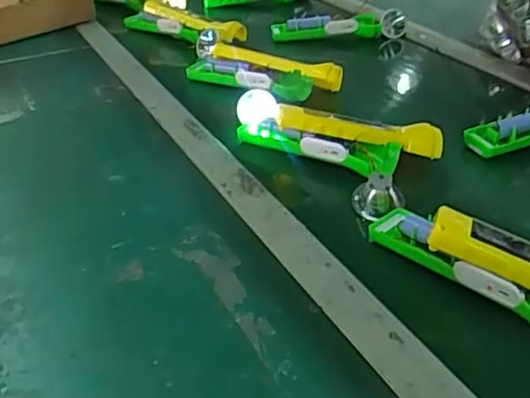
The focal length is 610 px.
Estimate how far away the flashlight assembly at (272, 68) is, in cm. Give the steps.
Endpoints: (195, 50), (340, 89)
Physical span ≈ 18.9 cm
Span in the image = sqrt((340 - 195)^2 + (89 - 50)^2) = 150 px
Depth = focal length * physical span / span in the image = 610 * 18.9 / 150 = 76.9 cm
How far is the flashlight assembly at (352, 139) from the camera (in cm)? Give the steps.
Endpoints: (235, 114), (442, 154)
Physical span ≈ 21.2 cm
Span in the image = sqrt((442 - 235)^2 + (154 - 114)^2) = 211 px
Depth = focal length * physical span / span in the image = 610 * 21.2 / 211 = 61.3 cm
